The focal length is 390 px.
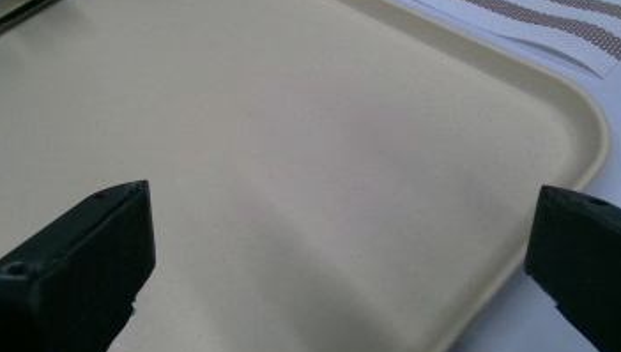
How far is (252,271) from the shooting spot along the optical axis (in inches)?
5.97

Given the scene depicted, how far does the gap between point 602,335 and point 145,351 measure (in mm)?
140

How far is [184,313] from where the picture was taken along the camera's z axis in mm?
148

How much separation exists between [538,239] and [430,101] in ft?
0.340

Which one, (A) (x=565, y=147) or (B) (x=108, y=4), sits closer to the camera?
(A) (x=565, y=147)

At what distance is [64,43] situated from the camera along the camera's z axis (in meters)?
0.256

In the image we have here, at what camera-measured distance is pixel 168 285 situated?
15.4 centimetres

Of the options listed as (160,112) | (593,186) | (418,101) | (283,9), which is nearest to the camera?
(593,186)

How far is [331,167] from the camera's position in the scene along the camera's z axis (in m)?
0.169

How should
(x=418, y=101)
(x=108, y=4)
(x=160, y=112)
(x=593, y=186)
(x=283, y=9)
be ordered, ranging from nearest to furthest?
(x=593, y=186), (x=418, y=101), (x=160, y=112), (x=283, y=9), (x=108, y=4)

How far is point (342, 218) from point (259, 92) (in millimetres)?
84

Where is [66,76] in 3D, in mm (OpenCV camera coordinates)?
(-154, -63, 236)

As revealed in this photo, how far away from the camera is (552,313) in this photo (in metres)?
0.130

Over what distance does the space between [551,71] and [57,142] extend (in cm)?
24.6

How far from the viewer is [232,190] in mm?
172

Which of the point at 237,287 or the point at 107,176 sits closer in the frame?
the point at 237,287

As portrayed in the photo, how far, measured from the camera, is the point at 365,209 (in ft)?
0.514

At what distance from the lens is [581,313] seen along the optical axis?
7.7 cm

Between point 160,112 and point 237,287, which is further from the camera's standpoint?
point 160,112

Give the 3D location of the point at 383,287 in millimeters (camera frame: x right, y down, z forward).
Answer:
(26, 40, 140)

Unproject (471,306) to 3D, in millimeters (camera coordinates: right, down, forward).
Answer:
(51, 41, 124)

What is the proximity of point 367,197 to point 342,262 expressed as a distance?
0.029 meters

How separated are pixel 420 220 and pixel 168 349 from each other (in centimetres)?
10.6
